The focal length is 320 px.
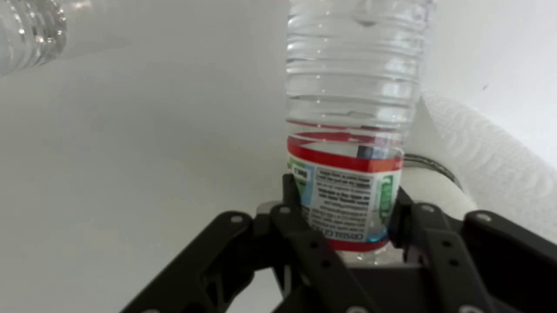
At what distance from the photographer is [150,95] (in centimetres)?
26.0

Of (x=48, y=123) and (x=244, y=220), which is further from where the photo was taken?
(x=48, y=123)

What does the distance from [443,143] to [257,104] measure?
6.21 inches

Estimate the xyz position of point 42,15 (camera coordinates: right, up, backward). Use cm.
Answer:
(-15.8, 9.5, -21.1)

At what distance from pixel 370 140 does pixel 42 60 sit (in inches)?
9.17

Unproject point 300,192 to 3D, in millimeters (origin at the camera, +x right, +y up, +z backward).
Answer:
(9, -15, -141)

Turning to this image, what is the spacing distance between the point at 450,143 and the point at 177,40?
232mm

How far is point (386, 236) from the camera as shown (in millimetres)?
141

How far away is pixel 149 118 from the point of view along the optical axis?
0.270m

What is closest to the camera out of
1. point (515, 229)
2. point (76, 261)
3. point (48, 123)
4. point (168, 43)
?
point (515, 229)

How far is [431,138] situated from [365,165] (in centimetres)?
16.6

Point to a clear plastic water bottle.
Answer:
(352, 78)

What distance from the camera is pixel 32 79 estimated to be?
10.23 inches

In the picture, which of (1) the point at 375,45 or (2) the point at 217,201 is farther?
(2) the point at 217,201

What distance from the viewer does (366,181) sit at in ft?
0.424

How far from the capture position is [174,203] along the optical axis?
1.020ft

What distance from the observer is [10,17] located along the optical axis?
0.618ft

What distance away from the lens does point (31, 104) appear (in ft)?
0.888
